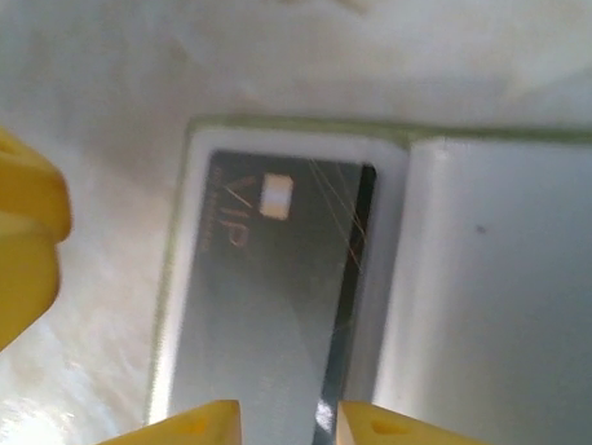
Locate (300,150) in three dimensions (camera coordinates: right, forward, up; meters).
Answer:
(0.001, 0.139, 0.019)

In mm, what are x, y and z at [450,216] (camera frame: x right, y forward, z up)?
(35, 117, 1)

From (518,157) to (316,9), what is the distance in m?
0.073

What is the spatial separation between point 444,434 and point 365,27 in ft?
0.347

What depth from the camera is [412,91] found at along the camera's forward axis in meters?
0.131

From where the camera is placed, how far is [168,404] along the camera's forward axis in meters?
0.152

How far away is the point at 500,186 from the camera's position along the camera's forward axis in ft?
0.368

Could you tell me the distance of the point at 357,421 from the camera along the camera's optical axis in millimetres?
80

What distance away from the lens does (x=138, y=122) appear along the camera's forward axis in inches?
7.10

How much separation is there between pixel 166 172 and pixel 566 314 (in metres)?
0.126

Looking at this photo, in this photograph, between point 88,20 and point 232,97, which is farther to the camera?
point 88,20

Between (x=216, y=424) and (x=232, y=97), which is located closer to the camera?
(x=216, y=424)

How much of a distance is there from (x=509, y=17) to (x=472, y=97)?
0.78 inches

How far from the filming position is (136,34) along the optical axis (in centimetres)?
18.4

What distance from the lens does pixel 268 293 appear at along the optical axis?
136 millimetres

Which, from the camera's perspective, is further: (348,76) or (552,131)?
(348,76)

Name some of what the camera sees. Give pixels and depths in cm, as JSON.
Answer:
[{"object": "card holder", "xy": [546, 307], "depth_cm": 10.6}, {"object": "VIP card", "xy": [274, 307], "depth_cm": 13.5}]

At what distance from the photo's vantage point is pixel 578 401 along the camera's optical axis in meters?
0.100
